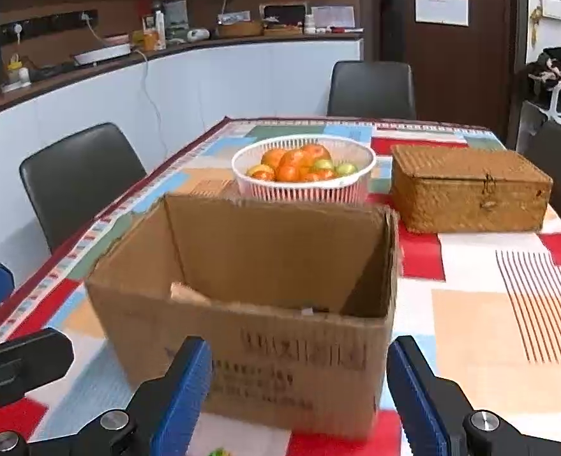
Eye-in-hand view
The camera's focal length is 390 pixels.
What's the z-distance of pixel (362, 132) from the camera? 106.2 cm
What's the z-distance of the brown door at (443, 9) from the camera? 195.1 cm
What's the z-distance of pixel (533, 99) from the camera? 183.7 cm
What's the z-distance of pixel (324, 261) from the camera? 37.3 cm
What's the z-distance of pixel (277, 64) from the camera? 192.9 cm
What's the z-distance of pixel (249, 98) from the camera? 205.6 cm
